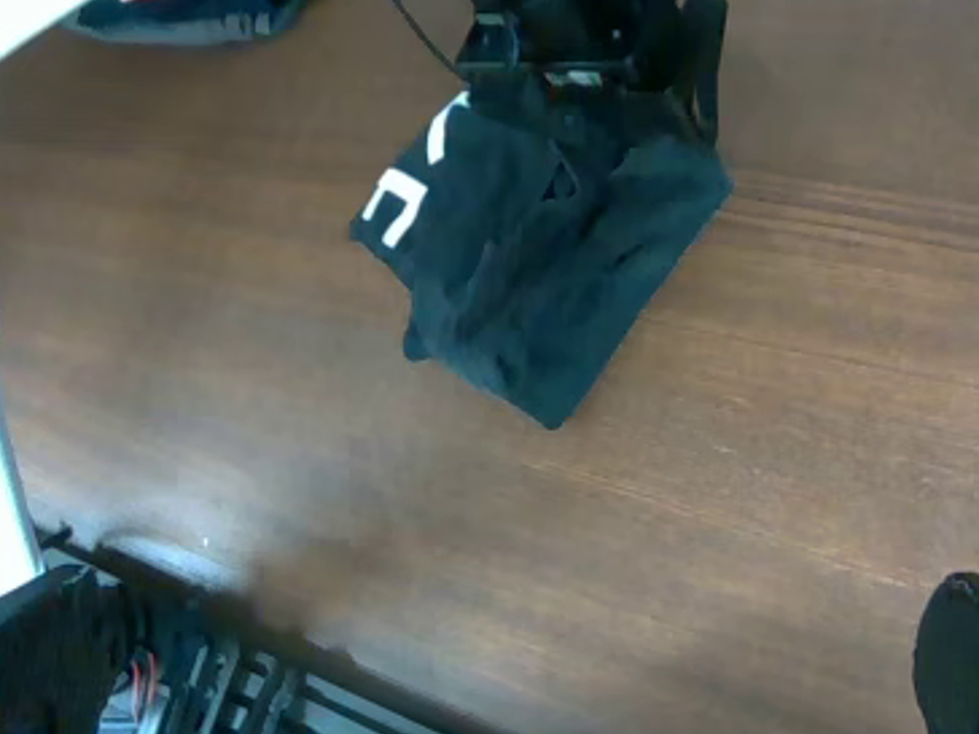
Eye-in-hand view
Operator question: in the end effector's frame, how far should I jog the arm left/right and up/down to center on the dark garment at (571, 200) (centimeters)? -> right: 3.1 cm and down: 9.1 cm
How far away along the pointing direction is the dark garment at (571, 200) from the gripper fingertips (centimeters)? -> 41.8 cm
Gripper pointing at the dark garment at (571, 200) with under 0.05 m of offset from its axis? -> no
